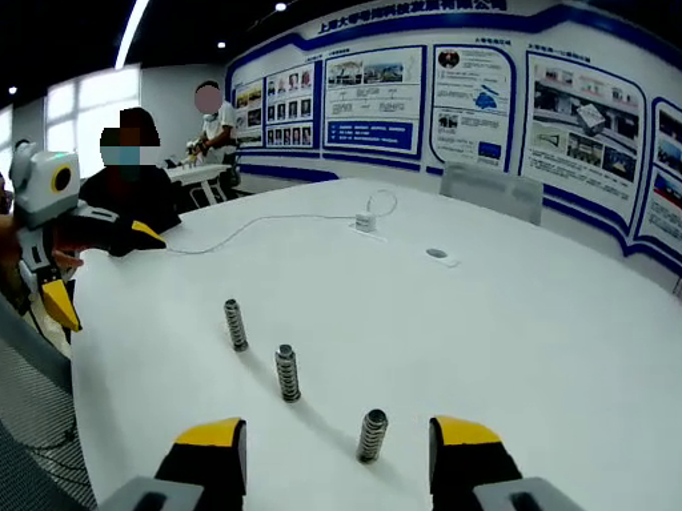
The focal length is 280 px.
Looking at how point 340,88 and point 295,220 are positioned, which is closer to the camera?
point 295,220

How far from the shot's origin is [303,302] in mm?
356

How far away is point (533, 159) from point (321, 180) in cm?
224.8

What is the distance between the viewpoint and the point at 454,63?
1712 millimetres

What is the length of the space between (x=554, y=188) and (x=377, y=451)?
210.1 cm

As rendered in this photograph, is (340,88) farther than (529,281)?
Yes

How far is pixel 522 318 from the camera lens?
33.0cm

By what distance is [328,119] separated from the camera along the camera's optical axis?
2.80 metres

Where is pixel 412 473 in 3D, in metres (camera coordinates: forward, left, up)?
(0.153, -0.053, -0.154)

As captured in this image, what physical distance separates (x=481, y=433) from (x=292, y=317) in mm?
276

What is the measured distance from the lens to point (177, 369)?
236 millimetres

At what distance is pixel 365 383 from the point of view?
23.6 cm

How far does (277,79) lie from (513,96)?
2.85 metres

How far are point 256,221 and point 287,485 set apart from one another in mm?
604

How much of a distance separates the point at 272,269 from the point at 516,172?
198.1cm

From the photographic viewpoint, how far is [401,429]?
19.1cm

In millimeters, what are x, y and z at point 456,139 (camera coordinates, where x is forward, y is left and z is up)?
(1968, -898, 945)

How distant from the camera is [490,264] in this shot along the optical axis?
49.0cm

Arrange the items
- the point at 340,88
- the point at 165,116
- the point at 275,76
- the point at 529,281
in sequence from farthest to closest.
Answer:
the point at 165,116, the point at 275,76, the point at 340,88, the point at 529,281

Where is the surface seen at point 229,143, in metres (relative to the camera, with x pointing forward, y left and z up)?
(2.525, 1.100, 1.160)

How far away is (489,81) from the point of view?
1.59 meters

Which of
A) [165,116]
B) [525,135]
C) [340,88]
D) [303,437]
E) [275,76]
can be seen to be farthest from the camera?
[165,116]

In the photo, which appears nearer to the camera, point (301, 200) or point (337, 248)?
point (337, 248)
